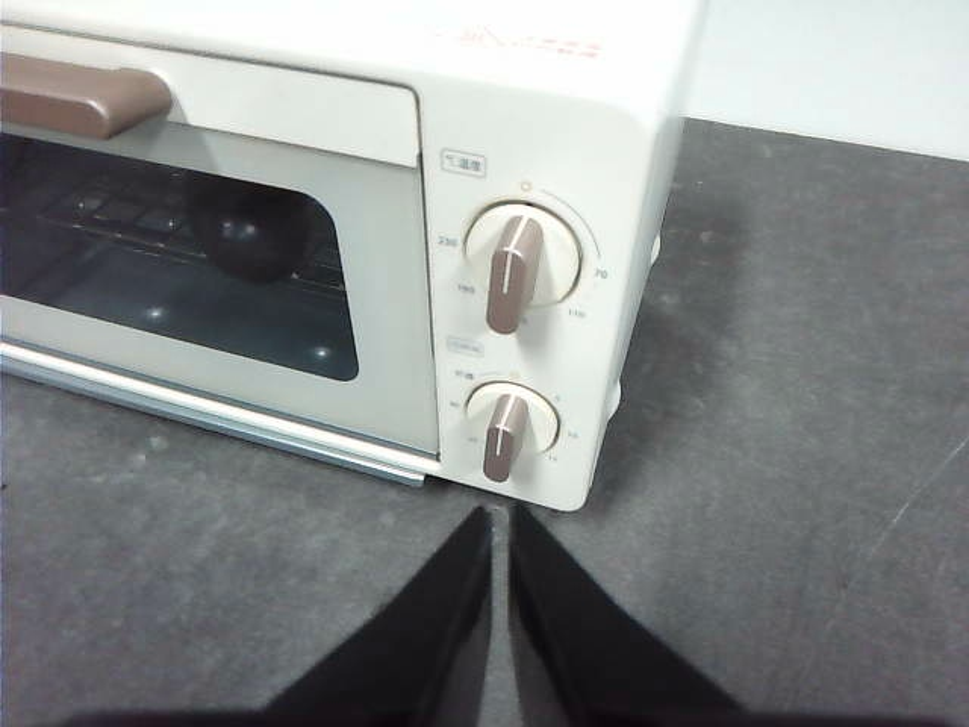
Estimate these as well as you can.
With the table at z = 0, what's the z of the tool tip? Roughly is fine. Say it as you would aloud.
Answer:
One hundred sixty-six millimetres.
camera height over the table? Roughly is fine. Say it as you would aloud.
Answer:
Two hundred seventy-three millimetres.
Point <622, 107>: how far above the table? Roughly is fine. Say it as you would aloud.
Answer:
Two hundred two millimetres.
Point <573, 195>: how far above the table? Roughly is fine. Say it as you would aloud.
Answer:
One hundred seventy-seven millimetres.
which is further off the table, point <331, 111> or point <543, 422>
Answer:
Point <331, 111>.
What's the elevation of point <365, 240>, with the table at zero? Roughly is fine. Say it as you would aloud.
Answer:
One hundred forty-four millimetres.
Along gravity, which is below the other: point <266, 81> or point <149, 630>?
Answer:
Point <149, 630>.
